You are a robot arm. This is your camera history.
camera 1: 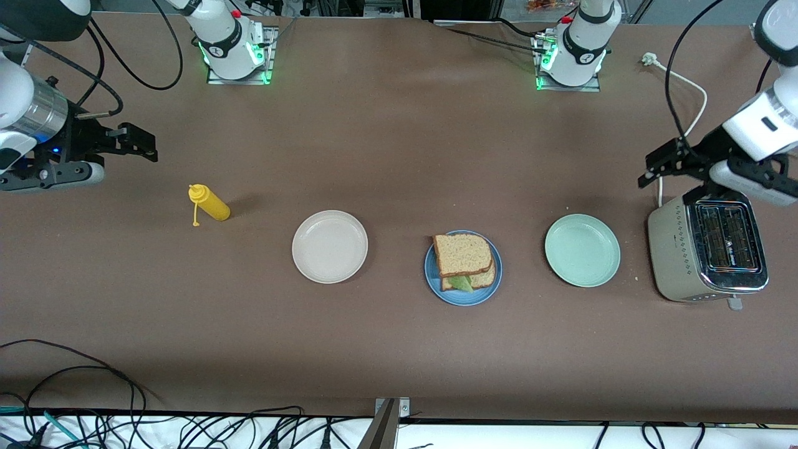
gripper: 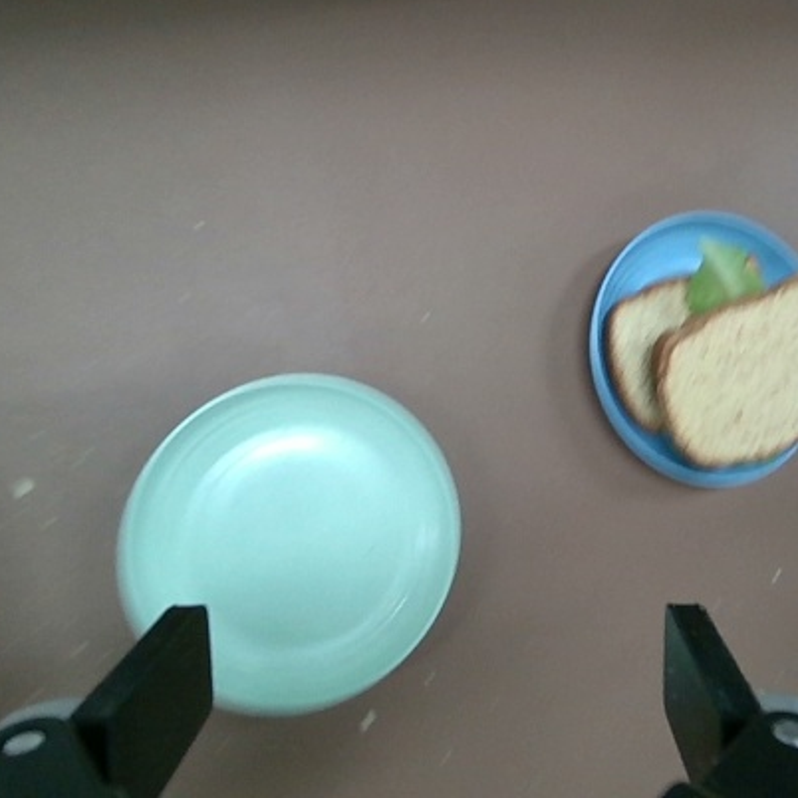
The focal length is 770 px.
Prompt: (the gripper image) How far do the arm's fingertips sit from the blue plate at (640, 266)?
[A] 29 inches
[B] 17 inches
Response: B

